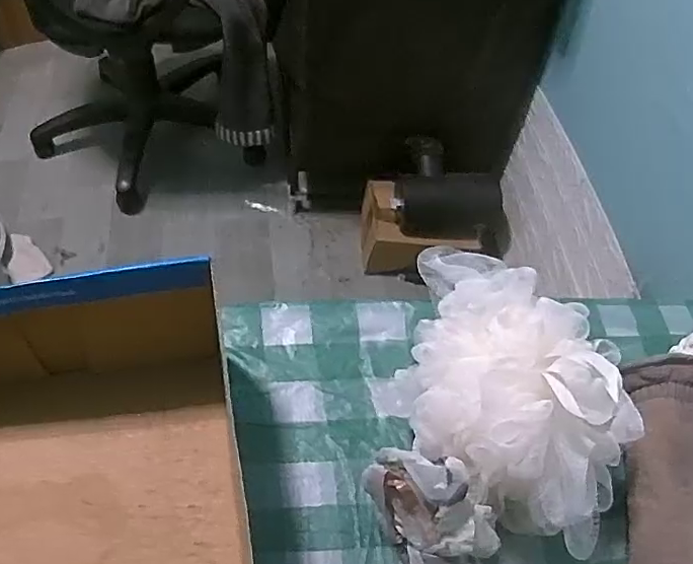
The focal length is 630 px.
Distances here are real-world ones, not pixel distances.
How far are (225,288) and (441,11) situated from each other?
71.0cm

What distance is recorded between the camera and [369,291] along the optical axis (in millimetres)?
1341

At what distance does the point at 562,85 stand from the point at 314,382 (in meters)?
1.31

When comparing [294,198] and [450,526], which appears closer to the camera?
[450,526]

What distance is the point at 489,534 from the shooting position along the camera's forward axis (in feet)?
1.04

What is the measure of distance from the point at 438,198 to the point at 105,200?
770 millimetres

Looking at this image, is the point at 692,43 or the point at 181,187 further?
the point at 181,187

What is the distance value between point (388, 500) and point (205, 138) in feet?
4.61

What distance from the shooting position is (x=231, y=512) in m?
0.35

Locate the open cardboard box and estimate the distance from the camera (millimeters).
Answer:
[100,518], 338 millimeters

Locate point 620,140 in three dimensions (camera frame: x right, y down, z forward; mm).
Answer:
(592, -323, 1234)

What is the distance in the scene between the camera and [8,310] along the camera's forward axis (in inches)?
12.98

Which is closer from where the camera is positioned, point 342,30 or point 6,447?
point 6,447

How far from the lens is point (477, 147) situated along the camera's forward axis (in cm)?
130.7

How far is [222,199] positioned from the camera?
144.8cm

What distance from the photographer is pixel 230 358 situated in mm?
416

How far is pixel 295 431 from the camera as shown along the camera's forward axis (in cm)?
39.1

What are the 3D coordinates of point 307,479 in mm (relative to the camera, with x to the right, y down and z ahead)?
(-23, 122, 374)
